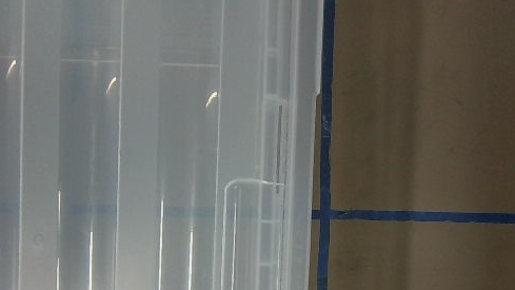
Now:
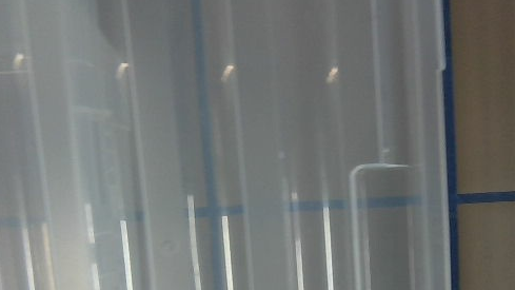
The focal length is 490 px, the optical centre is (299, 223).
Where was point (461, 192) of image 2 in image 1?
out of view
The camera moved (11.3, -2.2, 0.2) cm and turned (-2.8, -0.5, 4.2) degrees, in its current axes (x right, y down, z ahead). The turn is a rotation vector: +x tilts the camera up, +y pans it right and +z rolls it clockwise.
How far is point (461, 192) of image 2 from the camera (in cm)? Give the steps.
In image 1: out of view, so can't triangulate
Depth by eye: about 48.6 cm
